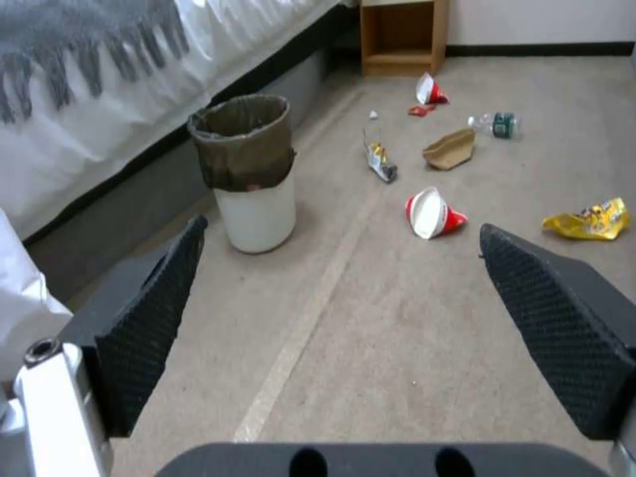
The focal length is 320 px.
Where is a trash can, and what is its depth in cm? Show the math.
Pixel: (250, 207)
Endpoints: (209, 187), (293, 161)
Apparent size = √((293 - 209)² + (187 - 161)²) = 88 px
Real size ≈ 21.4 cm
Depth = focal length × real size / apparent size = 320 × 21.4 / 88 = 77.8 cm
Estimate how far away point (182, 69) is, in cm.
84.6
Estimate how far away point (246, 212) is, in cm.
80.0
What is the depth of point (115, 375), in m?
0.07
